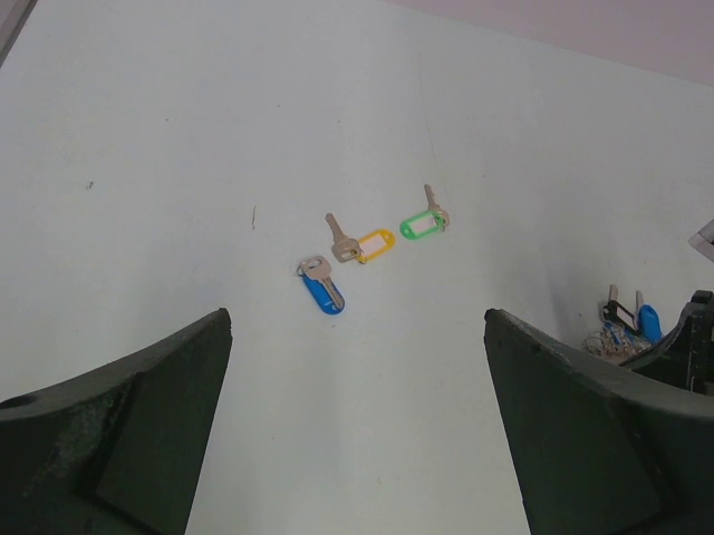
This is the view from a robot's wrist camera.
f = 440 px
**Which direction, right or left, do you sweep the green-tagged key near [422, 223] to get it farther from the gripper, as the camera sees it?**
Right

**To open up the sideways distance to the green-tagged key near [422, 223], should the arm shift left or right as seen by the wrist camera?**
Left

